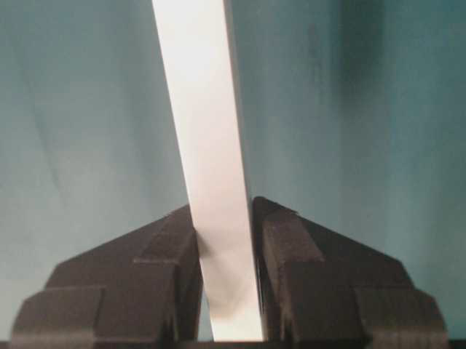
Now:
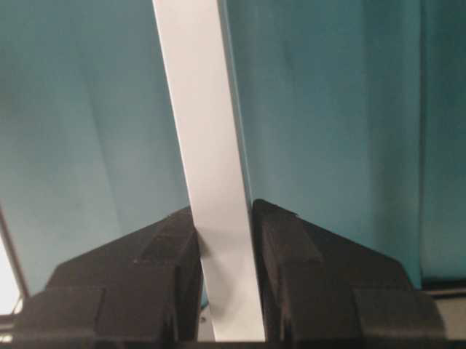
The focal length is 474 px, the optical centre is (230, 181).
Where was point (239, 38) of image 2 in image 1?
[246, 16]
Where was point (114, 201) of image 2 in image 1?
[72, 235]
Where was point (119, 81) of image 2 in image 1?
[70, 76]
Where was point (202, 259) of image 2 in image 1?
moved
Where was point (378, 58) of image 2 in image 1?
[452, 51]
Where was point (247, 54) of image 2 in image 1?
[257, 40]
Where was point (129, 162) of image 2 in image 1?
[89, 186]
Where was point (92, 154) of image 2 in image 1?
[39, 174]
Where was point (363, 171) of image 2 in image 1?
[414, 207]
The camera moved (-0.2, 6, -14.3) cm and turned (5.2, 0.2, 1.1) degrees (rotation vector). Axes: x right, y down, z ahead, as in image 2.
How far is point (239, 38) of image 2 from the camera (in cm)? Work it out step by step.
Same point in image 1: (246, 16)
Lens distortion: small
Without the rotation = (246, 16) rotated by (-5.2, -0.2, -1.1) degrees = (241, 63)
Shift in y = 63 - 38 = 25 px
Pixels from centre = 63 - 181 = -118 px
Depth = (focal length * move down - pixels from centre * move ahead) / shift = (474 * 6 - (-118) * (-14.3)) / 25 = (2844 - 1687.4) / 25 = 1156.6 / 25 = 46.3 cm
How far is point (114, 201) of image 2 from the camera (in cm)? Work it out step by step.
Same point in image 1: (72, 235)
Lens distortion: small
Without the rotation = (72, 235) rotated by (-5.2, -0.2, -1.1) degrees = (69, 282)
Shift in y = 282 - 201 = 81 px
Pixels from centre = 282 - 181 = 101 px
Depth = (focal length * move down - pixels from centre * move ahead) / shift = (474 * 6 - 101 * (-14.3)) / 81 = (2844 - (-1444.3)) / 81 = 4288.3 / 81 = 52.9 cm
